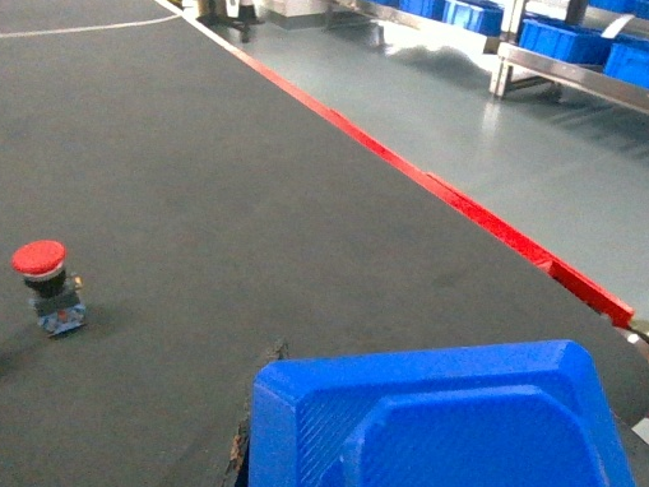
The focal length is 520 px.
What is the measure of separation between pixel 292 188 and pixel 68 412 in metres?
0.38

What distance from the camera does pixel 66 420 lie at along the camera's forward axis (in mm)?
386

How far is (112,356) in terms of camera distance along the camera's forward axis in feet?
1.43

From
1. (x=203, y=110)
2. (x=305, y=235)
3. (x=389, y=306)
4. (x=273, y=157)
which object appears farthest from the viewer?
(x=203, y=110)

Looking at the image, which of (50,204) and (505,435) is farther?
(50,204)

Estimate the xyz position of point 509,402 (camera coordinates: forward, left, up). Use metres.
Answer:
(0.062, -0.023, -0.020)

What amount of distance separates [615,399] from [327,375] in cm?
44.2

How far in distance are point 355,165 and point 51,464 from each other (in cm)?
51.3

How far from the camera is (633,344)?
0.45m

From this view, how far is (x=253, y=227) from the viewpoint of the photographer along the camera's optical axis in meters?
0.60

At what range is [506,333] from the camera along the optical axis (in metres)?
0.46

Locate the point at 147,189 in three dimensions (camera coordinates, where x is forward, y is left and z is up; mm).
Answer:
(671, 223, 68)

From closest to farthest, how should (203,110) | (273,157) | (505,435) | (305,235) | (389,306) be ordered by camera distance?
(505,435), (389,306), (305,235), (273,157), (203,110)

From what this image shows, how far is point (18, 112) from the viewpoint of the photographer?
2.844ft

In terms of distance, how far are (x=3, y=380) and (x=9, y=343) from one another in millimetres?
41

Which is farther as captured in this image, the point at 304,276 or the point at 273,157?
the point at 273,157

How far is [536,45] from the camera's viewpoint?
2.79 meters

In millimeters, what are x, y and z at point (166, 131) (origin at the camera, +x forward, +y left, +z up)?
(819, 243, 172)

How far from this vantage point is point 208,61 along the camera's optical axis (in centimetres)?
109.9

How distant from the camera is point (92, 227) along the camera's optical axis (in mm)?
597

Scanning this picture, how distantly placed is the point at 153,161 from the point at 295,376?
0.72 meters

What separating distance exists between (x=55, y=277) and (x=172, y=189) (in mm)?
264

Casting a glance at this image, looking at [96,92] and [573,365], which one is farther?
[96,92]
